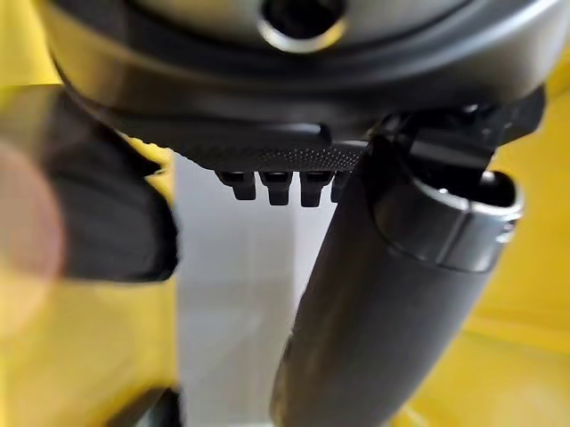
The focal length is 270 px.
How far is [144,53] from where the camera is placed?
43mm

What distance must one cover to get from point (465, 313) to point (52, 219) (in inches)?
10.47

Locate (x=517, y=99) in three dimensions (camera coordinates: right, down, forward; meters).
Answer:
(0.041, -0.024, 0.050)

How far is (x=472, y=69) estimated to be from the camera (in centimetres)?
4.4

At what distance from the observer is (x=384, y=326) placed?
6.4 centimetres

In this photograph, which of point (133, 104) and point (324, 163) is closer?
point (133, 104)

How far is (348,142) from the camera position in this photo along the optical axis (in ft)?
0.234

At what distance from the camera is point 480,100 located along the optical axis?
0.160 ft

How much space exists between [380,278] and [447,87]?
39 mm

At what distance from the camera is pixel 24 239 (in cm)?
17.8

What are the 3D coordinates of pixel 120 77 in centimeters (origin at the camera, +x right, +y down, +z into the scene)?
(-3.1, -2.6, 4.7)

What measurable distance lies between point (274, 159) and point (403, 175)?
41 millimetres

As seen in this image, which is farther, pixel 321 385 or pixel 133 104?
pixel 321 385

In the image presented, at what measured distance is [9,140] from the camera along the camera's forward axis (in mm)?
170

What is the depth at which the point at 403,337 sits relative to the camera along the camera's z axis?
6.4 cm

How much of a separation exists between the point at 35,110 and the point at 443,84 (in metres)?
0.266

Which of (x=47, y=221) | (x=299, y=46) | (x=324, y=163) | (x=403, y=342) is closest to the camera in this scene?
(x=299, y=46)

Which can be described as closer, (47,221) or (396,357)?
(396,357)

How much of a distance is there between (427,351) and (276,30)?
0.075 metres

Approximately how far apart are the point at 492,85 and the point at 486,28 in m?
0.010

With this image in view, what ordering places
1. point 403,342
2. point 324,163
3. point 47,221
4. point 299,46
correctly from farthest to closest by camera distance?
point 47,221 > point 324,163 > point 403,342 > point 299,46

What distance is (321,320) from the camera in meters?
0.073

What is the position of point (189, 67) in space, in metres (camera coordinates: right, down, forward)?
(-0.018, -0.026, 0.044)
